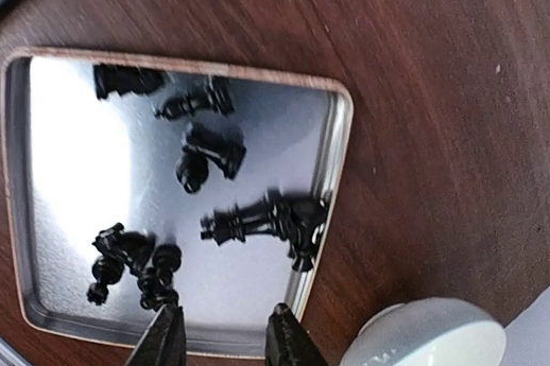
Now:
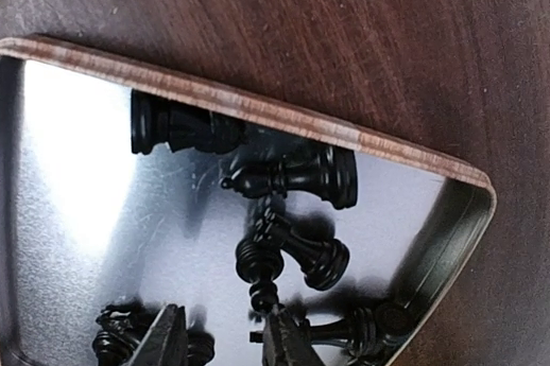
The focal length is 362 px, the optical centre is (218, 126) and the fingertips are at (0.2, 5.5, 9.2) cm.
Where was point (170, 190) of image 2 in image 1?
[126, 127]
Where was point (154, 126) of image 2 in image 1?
[107, 81]
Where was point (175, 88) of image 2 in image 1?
[116, 58]
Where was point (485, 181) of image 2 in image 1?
[335, 87]
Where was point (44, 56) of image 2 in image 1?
[43, 52]
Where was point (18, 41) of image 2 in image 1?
[27, 49]
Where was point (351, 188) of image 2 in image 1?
[227, 100]
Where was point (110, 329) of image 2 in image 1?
[103, 248]
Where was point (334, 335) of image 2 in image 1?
[261, 223]
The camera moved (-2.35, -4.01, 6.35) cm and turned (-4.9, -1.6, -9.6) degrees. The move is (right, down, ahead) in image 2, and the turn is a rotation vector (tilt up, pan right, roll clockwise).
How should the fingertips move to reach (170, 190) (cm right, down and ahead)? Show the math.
Same point in image 1: (126, 127)
Lens distortion: small
With the camera's turn undone = (126, 127) rotated by (4.9, 1.6, 9.6) degrees = (140, 82)
Disparity in y = 82 - 190 = -108 px
Pixels from centre = 82 - 126 = -44 px
Depth = (focal length * move down - pixels from centre * move ahead) / disparity = (362 * (-4.01) - (-44) * 6.35) / (-108) = (-1451.62 - (-279.4)) / (-108) = -1172.22 / (-108) = 10.9 cm
Right of the camera = (x - centre x) * depth / focal length = (170 - 218) * 10.9 / 362 = -1.4 cm
Down from the camera = (y - centre y) * depth / focal length = (190 - 126) * 10.9 / 362 = 1.9 cm
From the fingertips = (right, down, depth) - fingertips = (-1.4, 1.9, 10.9) - (0.2, 5.5, 9.2) = (-1.6, -3.6, 1.7) cm
If I closed now, would that point be between the fingertips? no
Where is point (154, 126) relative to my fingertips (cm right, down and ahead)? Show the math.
Same point in image 1: (107, 81)
Lens distortion: small
With the camera's turn undone = (107, 81) rotated by (4.9, 1.6, 9.6) degrees = (128, 32)
Disparity in y = 32 - 126 = -94 px
Pixels from centre = 32 - 126 = -94 px
Depth = (focal length * move down - pixels from centre * move ahead) / disparity = (362 * (-4.01) - (-94) * 6.35) / (-94) = (-1451.62 - (-596.9)) / (-94) = -854.72 / (-94) = 9.1 cm
Right of the camera = (x - centre x) * depth / focal length = (154 - 218) * 9.1 / 362 = -1.6 cm
Down from the camera = (y - centre y) * depth / focal length = (126 - 126) * 9.1 / 362 = 0.0 cm
From the fingertips = (right, down, depth) - fingertips = (-1.6, 0.0, 9.1) - (0.2, 5.5, 9.2) = (-1.8, -5.5, -0.1) cm
If I closed now, would that point be between the fingertips? no
